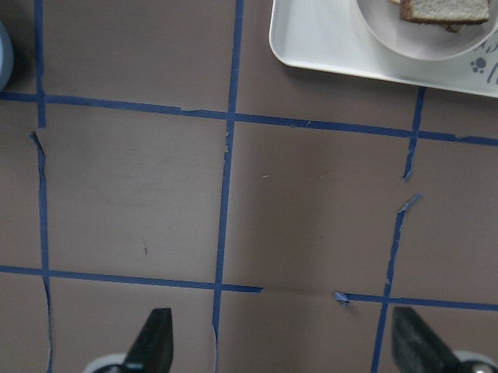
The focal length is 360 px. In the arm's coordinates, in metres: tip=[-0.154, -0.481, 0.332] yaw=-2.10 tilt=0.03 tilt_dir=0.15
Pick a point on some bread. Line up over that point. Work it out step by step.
Bread: pixel (465, 13)
Spot straight below the gripper: (267, 208)
Gap right in the picture ≈ 0.218 m
Gap up in the picture ≈ 0.224 m
Picture right, in the arm's axes = (cos(yaw), sin(yaw)) = (cos(-2.10), sin(-2.10)) = (-0.505, -0.863)
Picture up, in the arm's axes = (-sin(yaw), cos(yaw)) = (0.863, -0.505)
Move = gap right × picture right + gap up × picture up = 0.218 × (-0.505, -0.863) + 0.224 × (0.863, -0.505) = (0.083, -0.301) m
Goal = tip + move = (-0.154, -0.481) + (0.083, -0.301) = (-0.071, -0.782) m
Length of the move = √(0.083² + (-0.301)²) = 0.312 m
Lined up before moving (within 0.02 m)? 0.312 ≥ 0.02, so no
